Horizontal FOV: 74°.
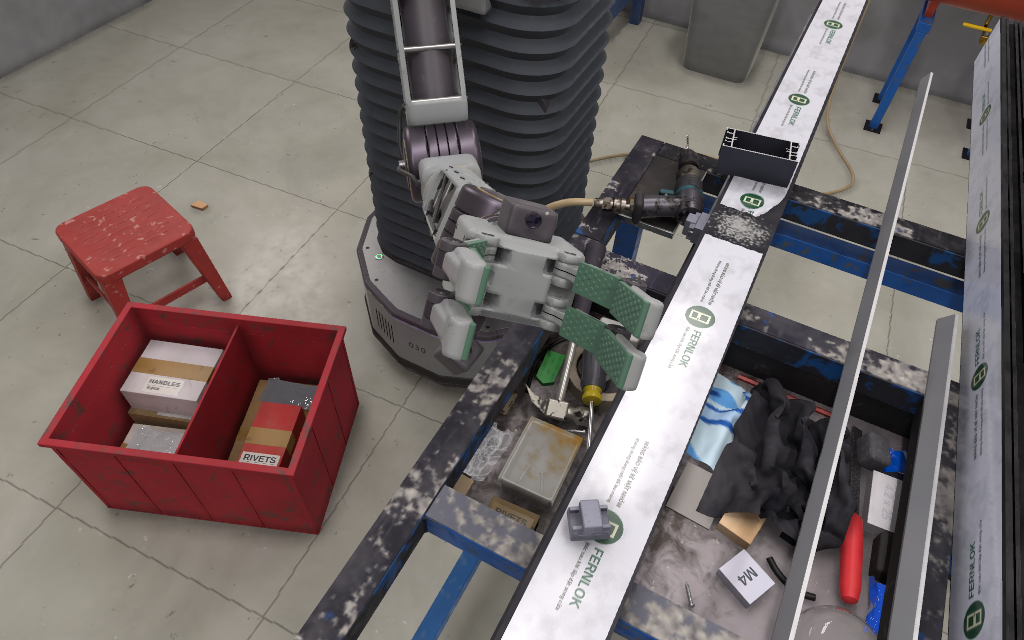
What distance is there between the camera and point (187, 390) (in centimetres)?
146.5

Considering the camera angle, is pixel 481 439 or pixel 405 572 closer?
pixel 481 439

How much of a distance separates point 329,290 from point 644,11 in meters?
1.996

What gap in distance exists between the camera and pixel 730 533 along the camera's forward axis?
782 millimetres

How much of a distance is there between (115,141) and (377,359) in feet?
4.387

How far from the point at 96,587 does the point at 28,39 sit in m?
2.215

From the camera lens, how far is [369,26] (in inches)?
46.94

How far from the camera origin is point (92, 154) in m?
2.275

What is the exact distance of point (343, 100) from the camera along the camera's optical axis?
2.529 m

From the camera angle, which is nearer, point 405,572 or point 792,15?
point 405,572

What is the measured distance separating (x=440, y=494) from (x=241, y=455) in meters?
0.876

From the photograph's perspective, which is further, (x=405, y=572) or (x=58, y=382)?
(x=58, y=382)

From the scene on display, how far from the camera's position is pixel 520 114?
1.174m

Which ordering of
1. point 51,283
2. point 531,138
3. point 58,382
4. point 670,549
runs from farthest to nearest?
1. point 51,283
2. point 58,382
3. point 531,138
4. point 670,549

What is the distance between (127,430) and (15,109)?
5.274 ft

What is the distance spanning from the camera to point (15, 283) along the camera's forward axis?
1.900m

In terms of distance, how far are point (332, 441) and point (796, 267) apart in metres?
1.423

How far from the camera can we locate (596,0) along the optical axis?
1.126 m

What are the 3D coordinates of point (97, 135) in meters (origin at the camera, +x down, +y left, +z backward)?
(-0.630, 1.415, -2.342)

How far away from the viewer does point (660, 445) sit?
689 millimetres

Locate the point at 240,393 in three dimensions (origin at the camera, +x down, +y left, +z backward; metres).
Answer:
(0.164, 0.607, -1.535)

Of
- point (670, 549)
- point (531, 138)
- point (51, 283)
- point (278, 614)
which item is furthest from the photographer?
point (51, 283)

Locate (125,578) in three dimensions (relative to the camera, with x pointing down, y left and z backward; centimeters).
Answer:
(52.7, 78.9, -140.0)
